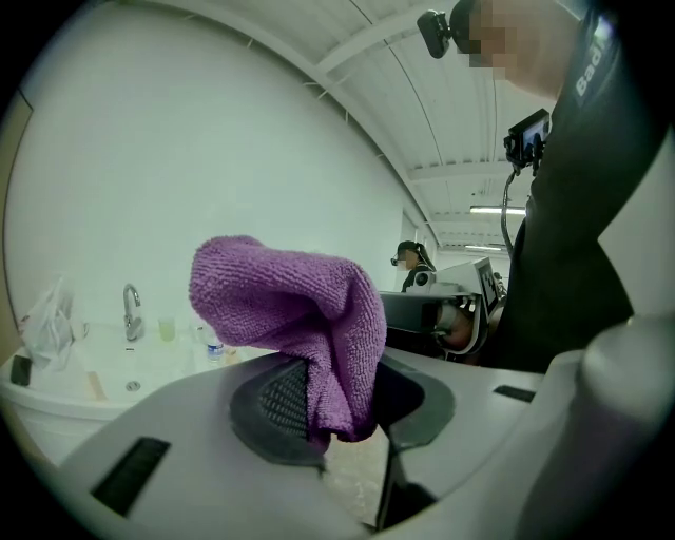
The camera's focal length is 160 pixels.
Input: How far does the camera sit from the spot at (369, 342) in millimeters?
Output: Close to 71 mm.
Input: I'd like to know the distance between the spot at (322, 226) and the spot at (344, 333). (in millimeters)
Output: Close to 1273 mm.
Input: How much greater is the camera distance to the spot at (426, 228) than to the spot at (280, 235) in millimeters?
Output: The spot at (426, 228) is 3289 mm farther back.
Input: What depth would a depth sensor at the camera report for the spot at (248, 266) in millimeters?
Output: It's 63 mm away.
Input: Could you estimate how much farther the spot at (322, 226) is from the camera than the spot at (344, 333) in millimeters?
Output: The spot at (322, 226) is 1205 mm farther back.
